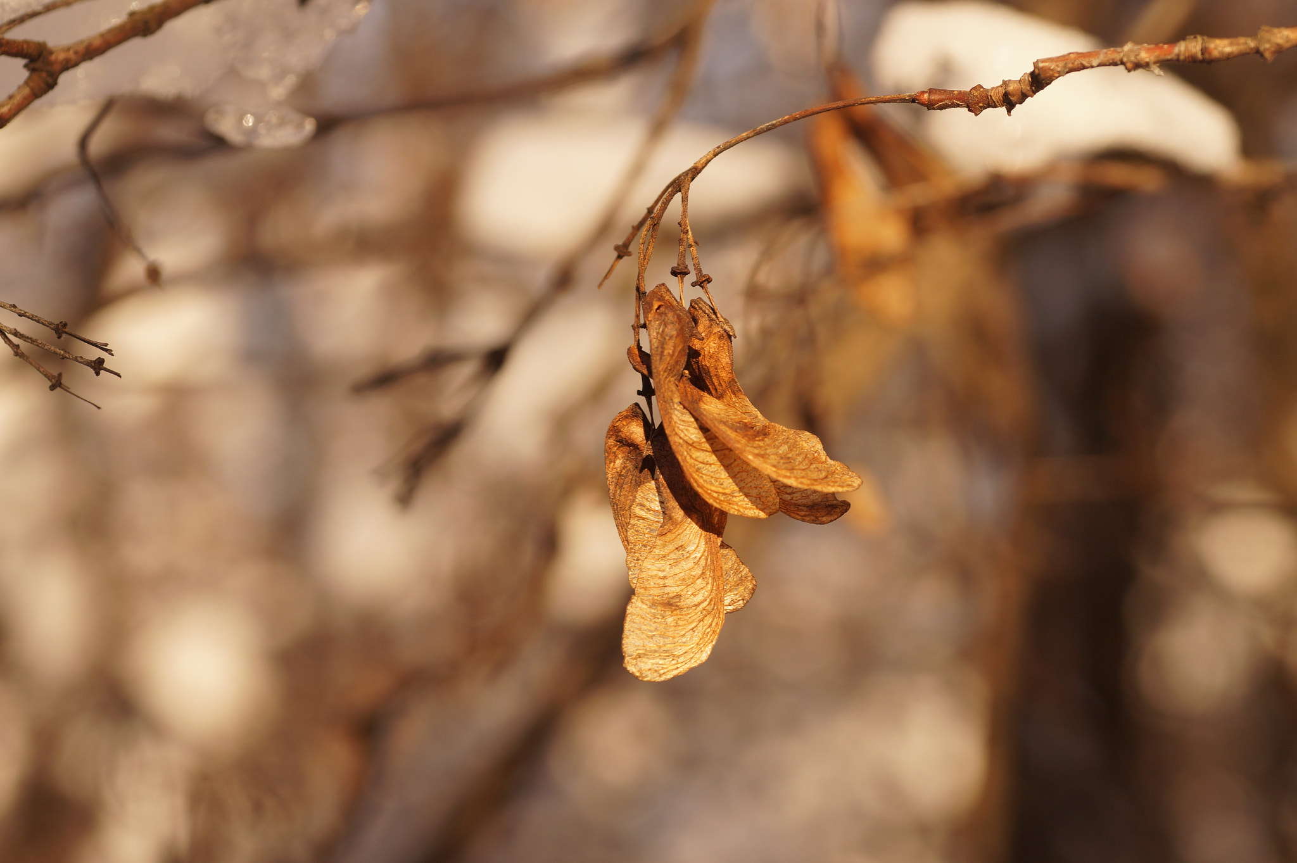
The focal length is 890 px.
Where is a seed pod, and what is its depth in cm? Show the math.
Location: (676, 580)
Endpoints: (663, 430), (665, 679)
Size in the image = sqrt((665 - 663)^2 + (679 - 430)^2) = 249 px
True size: about 3.3 cm
Depth = focal length * true size / size in the image = 890 * 3.3 / 249 = 11.8 cm
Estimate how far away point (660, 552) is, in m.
0.119
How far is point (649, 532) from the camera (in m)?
0.121
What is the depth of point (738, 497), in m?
0.112
